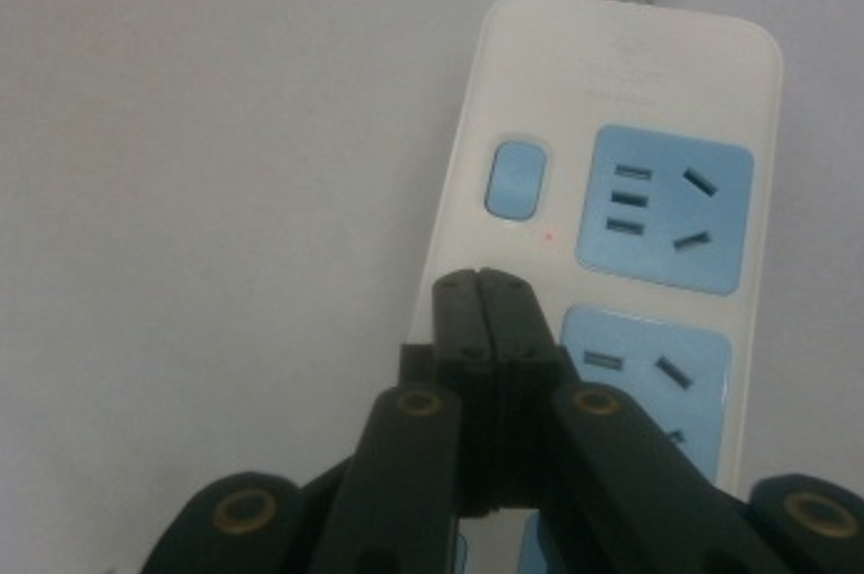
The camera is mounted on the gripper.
Write the position of the blue switch relative to the camera as x, y, z, in inches, using the axes x right, y down, z forward. (0.8, -0.9, 4.8)
What translation vector, in inches, points from the camera to the power strip? Axes: x right, y down, z forward. (1.8, -0.8, 4.7)
